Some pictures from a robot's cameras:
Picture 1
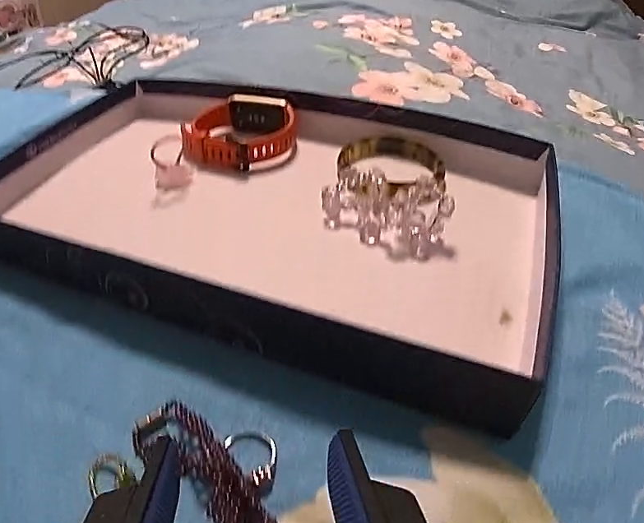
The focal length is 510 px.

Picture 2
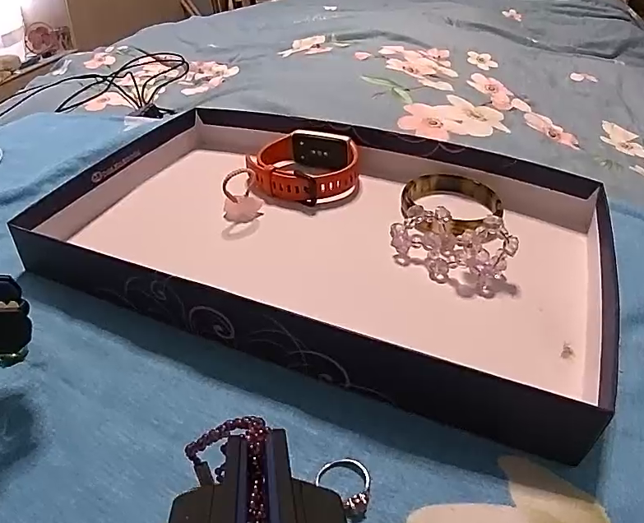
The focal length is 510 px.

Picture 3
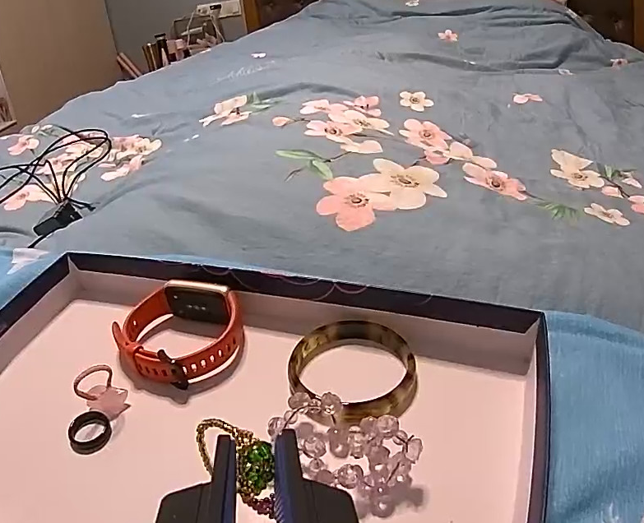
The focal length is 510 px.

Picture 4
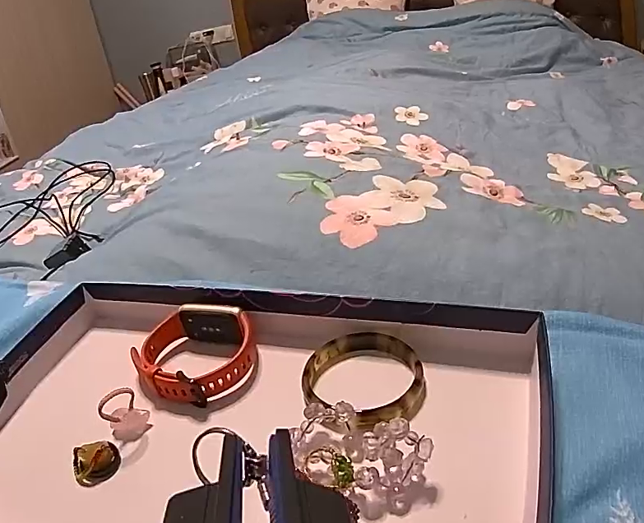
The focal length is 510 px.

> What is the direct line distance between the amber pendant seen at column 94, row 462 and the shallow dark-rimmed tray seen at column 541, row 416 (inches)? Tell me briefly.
They're about 8.3 inches apart.
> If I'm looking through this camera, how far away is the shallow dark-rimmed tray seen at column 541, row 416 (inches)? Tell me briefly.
Looks like 7.8 inches.
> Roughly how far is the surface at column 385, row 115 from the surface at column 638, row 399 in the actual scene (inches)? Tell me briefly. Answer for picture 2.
My estimate is 17.6 inches.
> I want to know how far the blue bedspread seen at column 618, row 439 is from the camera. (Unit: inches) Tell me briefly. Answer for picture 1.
The camera is 6.2 inches from the blue bedspread seen at column 618, row 439.
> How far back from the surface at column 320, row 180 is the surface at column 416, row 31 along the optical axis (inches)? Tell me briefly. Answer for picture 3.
The surface at column 416, row 31 sits 39.1 inches further back.
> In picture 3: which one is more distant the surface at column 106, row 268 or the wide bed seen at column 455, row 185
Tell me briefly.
The more distant is the wide bed seen at column 455, row 185.
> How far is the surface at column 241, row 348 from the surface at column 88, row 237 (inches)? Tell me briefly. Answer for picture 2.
~5.6 inches
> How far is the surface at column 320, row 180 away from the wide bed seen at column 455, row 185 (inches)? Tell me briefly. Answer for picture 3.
approx 6.0 inches
